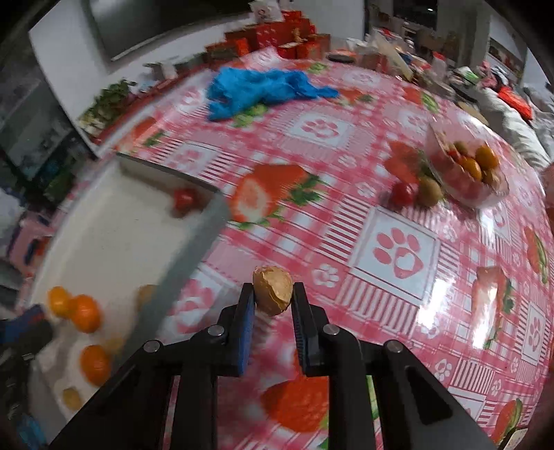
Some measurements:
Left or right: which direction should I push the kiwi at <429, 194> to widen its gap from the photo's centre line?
right
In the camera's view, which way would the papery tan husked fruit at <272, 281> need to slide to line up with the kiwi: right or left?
right
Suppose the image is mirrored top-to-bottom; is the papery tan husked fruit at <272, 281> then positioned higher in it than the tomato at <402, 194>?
yes
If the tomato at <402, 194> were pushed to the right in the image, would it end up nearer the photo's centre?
no
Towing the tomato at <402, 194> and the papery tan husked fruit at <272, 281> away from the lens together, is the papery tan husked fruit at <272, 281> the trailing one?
yes
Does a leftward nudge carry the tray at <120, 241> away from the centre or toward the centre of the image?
away from the centre
